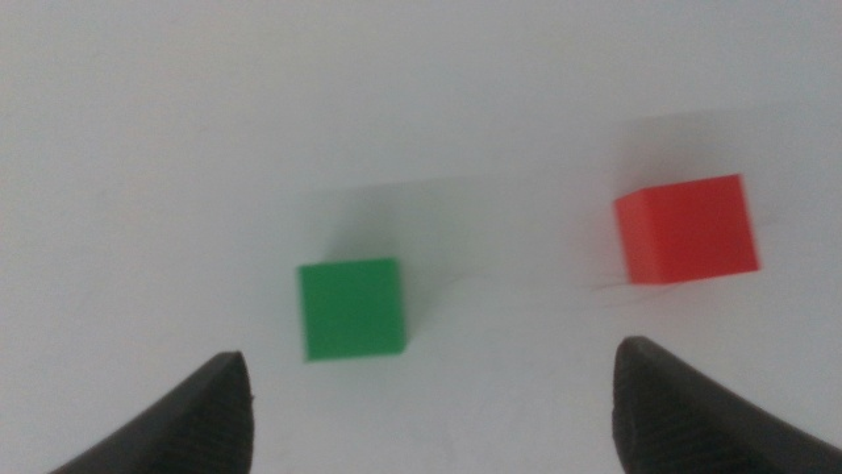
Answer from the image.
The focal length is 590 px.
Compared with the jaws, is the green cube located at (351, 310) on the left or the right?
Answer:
Left
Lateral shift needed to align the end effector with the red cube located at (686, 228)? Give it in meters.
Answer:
0.119 m right
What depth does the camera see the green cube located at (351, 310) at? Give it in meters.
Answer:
0.294 m
